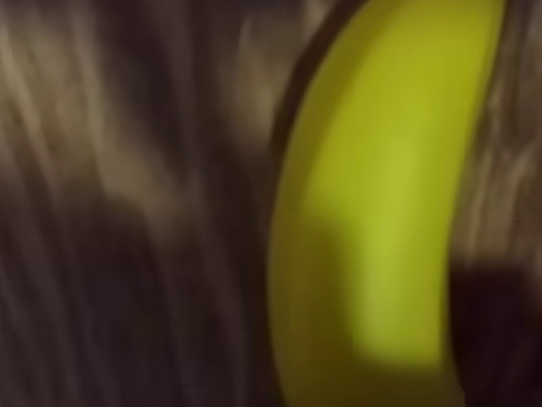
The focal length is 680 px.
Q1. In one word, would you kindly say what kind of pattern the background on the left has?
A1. Streaked

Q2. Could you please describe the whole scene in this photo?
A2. A curved, yellow object that looks like a banana is seen close up on the right side, running off the top and bottom of the view. Behind it is a dark, brownish-grey background with lighter streaks. The photo is blurry, with a brighter patch of light on part of the yellow object.

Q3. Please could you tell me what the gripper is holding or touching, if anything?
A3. No gripper fingers are clearly visible, so I can't tell whether it is holding or touching anything.

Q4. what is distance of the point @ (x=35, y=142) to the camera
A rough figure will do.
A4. 152mm

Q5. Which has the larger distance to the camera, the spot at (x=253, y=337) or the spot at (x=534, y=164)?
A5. the spot at (x=253, y=337)

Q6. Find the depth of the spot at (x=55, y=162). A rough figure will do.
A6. 153mm

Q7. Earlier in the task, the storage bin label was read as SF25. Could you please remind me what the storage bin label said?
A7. It said SF25.

